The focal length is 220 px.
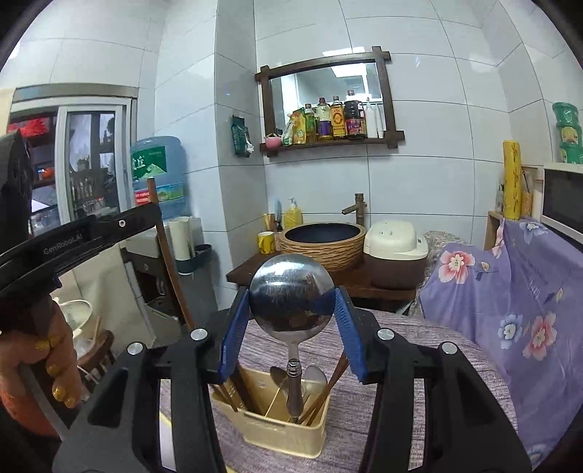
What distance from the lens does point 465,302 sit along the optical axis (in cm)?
55.6

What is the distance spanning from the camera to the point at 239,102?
1.002 m

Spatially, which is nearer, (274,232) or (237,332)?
(237,332)

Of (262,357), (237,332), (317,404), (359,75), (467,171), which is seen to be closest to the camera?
(237,332)

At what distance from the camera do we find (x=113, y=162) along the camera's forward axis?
0.854m

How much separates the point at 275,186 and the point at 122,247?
924mm

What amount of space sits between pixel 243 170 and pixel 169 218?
0.436m

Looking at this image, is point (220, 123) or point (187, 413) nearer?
point (187, 413)

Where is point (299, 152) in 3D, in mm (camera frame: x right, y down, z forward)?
(41, -452, 1172)

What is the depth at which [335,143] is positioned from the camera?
1.015 metres

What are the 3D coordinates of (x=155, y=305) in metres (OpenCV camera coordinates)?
(-0.714, 0.370, 0.970)

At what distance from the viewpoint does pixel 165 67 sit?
0.888 meters

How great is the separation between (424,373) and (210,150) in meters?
1.037

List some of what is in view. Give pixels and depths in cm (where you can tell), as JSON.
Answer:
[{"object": "metal spoon", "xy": [292, 298], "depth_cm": 11.1}, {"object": "round worktop", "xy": [457, 339]}, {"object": "cream plastic caddy", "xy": [272, 424], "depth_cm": 19.1}]

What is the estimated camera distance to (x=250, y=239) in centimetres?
117.0

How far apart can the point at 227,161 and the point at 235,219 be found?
27.9 centimetres

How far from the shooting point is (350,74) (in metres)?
0.939

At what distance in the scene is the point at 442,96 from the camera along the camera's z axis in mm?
786
